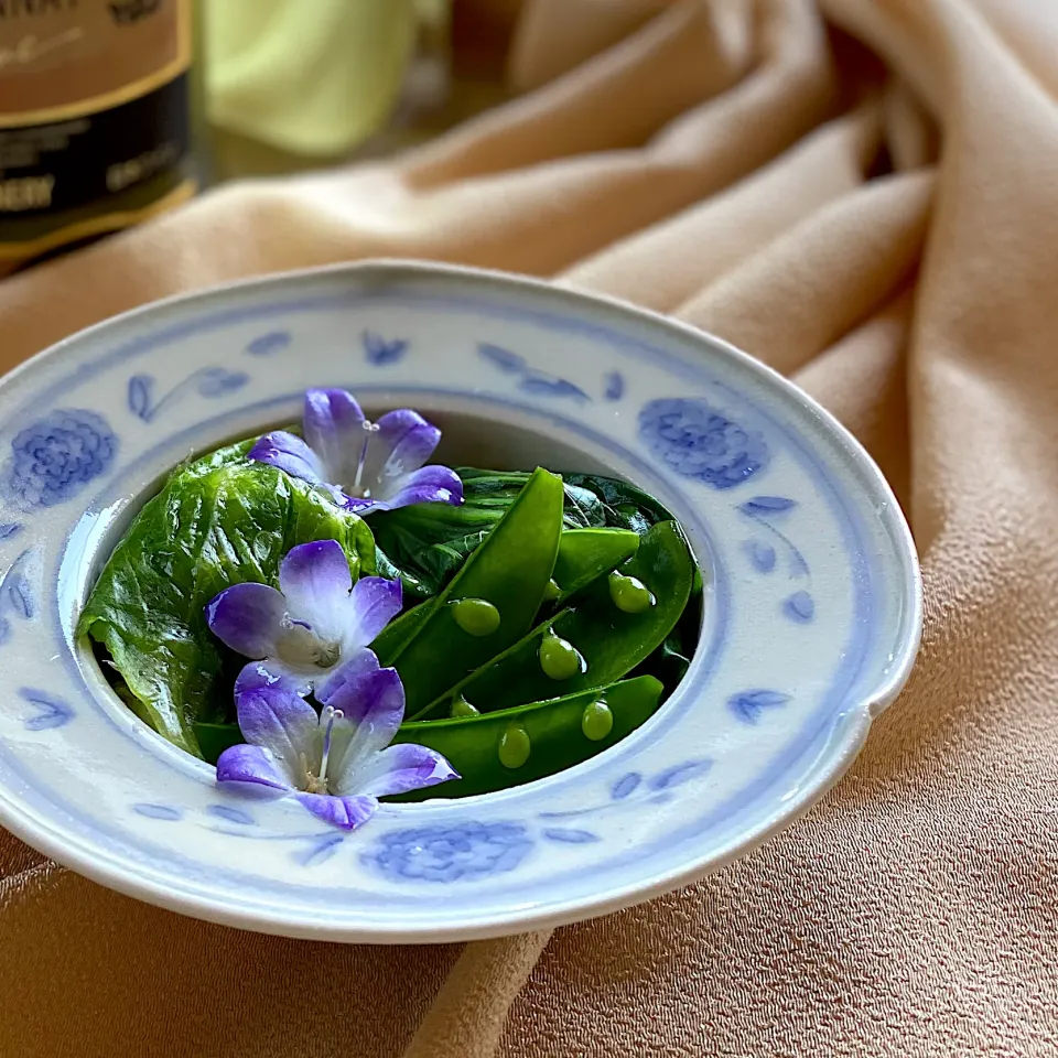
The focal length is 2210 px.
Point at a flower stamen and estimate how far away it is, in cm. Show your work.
Pixel: (326, 738)
Opposite edges: (323, 787), (331, 705)
Size in pixels = sqrt((331 - 323)^2 + (787 - 705)^2) = 82 px
Physical size ≈ 1.3 cm
Depth = focal length * physical size / size in pixels = 2210 * 1.3 / 82 = 35.0 cm
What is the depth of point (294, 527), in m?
0.387
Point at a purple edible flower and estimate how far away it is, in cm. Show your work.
Pixel: (330, 744)
Opposite edges: (224, 751), (451, 766)
Size in pixels = sqrt((451 - 224)^2 + (766 - 751)^2) = 227 px
Physical size ≈ 3.7 cm
Depth = focal length * physical size / size in pixels = 2210 * 3.7 / 227 = 36.0 cm
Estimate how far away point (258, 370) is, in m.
0.424
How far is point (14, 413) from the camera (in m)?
0.400
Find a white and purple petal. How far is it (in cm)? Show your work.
Pixel: (366, 720)
Opposite edges: (341, 789), (385, 669)
Size in pixels = sqrt((385 - 341)^2 + (789 - 669)^2) = 128 px
Physical size ≈ 2.1 cm
Depth = focal length * physical size / size in pixels = 2210 * 2.1 / 128 = 36.3 cm
